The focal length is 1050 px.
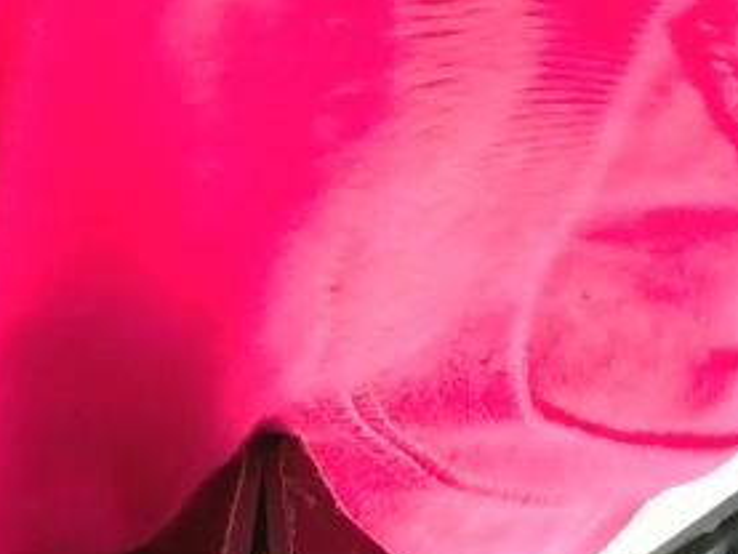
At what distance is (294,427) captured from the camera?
14.3cm

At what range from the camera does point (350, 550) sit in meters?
0.098

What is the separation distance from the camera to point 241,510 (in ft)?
0.372

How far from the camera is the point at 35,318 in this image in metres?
0.101

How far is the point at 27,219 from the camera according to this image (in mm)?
99

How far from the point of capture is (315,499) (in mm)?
113
